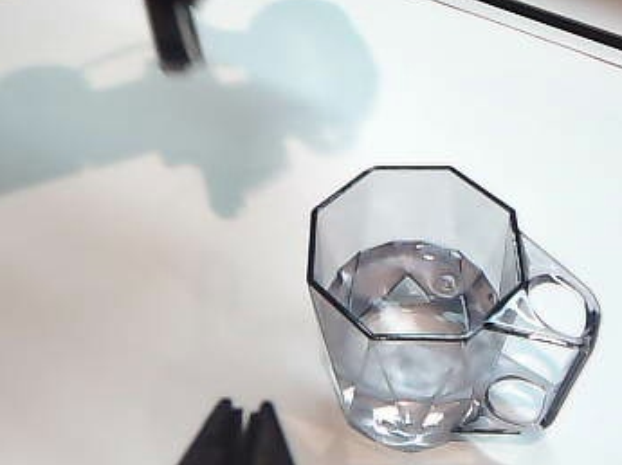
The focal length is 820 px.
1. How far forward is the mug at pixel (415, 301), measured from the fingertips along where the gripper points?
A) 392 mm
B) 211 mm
B)
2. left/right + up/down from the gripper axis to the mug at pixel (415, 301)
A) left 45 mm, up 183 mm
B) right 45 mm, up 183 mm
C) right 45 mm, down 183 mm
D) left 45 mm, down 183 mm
C)
